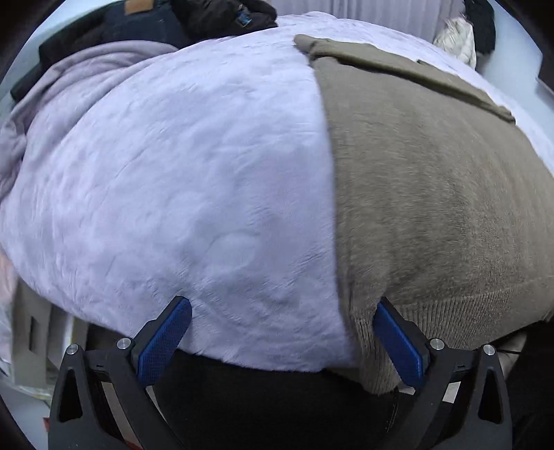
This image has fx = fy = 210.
The spot at (x=183, y=253) sits four inches from the camera.
The spot at (x=313, y=163) lies at a distance from the spot at (x=179, y=214) of about three inches.
The range from the camera to the spot at (x=136, y=98) is seven inches.
From the viewpoint of this photo, the spot at (x=371, y=206) is four inches away.
The camera sees the spot at (x=360, y=250) at a depth of four inches.
Looking through the camera, the spot at (x=179, y=214) is about four inches away.
